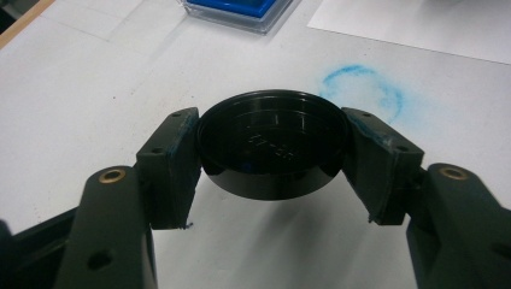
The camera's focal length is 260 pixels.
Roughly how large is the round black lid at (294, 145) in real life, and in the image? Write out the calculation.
Actual size ≈ 4.7 cm
Edge pixels: (198, 145), (346, 145)
Size in the image = 346 − 198 = 148 px
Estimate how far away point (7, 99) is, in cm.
25.3
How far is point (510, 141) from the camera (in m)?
0.12
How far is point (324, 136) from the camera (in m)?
0.09
